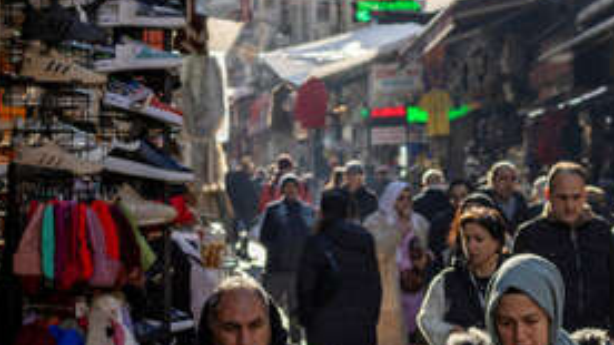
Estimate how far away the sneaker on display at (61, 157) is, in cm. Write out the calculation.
Edges: (16, 147), (102, 163)
Actual span ≈ 36.4 cm
Apparent span = √((102 − 16)² + (163 − 147)²) = 87 px
Focal length ≈ 1570 px
Distance = focal length × actual span ÷ apparent span = 1570 × 36.4 ÷ 87 = 656.9 cm
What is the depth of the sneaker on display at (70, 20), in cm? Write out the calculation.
Edges: (21, 29), (107, 30)
Actual span ≈ 36.2 cm
Apparent span = √((107 − 21)² + (30 − 29)²) = 86 px
Distance = focal length × actual span ÷ apparent span = 1570 × 36.2 ÷ 86 = 660.9 cm
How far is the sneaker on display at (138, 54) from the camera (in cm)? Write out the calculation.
Edges: (94, 61), (182, 56)
Actual span ≈ 38.4 cm
Apparent span = √((182 − 94)² + (61 − 56)²) = 88 px
Distance = focal length × actual span ÷ apparent span = 1570 × 38.4 ÷ 88 = 685.1 cm
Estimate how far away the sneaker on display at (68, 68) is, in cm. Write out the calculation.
Edges: (19, 68), (106, 77)
Actual span ≈ 37.0 cm
Apparent span = √((106 − 19)² + (77 − 68)²) = 87 px
Distance = focal length × actual span ÷ apparent span = 1570 × 37.0 ÷ 87 = 667.7 cm
